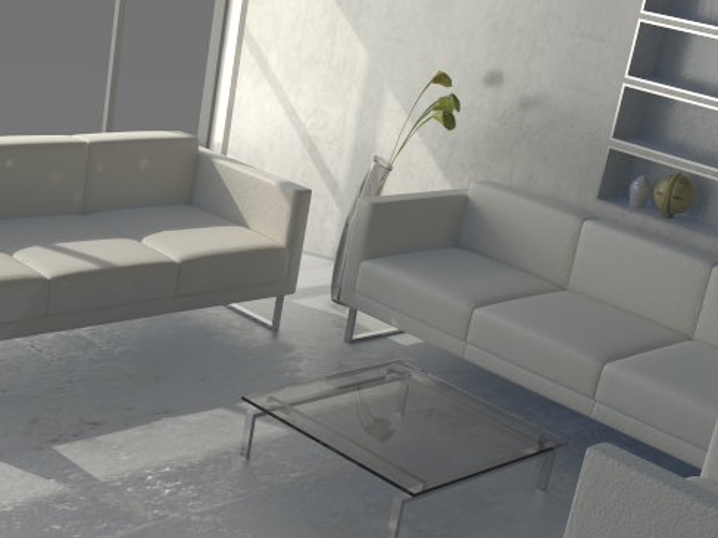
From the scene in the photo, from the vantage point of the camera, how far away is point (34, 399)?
4251mm

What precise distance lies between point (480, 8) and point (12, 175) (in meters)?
2.16

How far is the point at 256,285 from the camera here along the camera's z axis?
5109 mm

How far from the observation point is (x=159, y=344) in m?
4.91

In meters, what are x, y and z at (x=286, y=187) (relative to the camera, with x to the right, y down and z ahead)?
(-0.29, -0.32, 5.15)

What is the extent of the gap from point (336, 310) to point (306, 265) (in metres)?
0.62

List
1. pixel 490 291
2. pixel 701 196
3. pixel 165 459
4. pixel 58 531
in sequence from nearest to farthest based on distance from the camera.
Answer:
pixel 58 531 → pixel 165 459 → pixel 490 291 → pixel 701 196

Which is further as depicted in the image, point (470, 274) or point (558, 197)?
point (558, 197)

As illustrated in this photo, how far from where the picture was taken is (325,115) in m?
6.38

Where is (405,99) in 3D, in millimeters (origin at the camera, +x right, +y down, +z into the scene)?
(208, -773, 6033)

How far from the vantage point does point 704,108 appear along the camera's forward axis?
208 inches

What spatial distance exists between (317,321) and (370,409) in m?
1.35

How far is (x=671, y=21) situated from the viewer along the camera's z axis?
511 cm

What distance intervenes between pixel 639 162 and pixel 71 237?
236 centimetres

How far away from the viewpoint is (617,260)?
5089 mm

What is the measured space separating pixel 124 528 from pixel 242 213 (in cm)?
203

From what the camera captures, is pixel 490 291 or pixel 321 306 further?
pixel 321 306

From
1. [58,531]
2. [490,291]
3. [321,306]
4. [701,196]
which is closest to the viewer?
[58,531]

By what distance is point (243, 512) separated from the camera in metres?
3.76

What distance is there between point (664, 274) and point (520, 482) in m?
1.13

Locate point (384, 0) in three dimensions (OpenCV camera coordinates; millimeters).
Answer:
(113, -1224, 6057)

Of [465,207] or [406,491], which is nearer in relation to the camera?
[406,491]

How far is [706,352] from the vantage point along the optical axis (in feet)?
15.5
